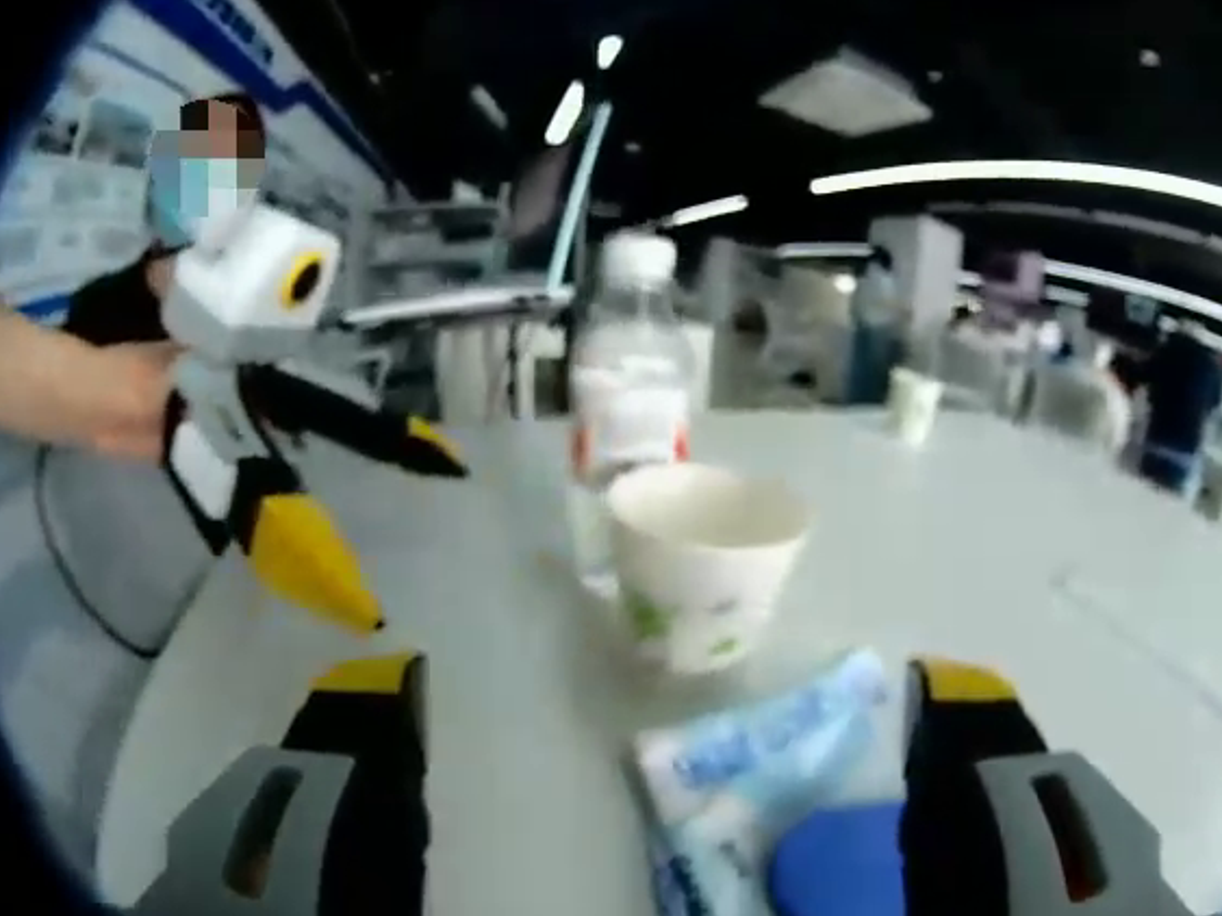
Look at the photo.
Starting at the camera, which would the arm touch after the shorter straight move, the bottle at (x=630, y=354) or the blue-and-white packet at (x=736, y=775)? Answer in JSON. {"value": "the blue-and-white packet"}
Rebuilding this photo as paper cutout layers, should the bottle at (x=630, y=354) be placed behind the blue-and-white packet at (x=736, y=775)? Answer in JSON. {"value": "yes"}
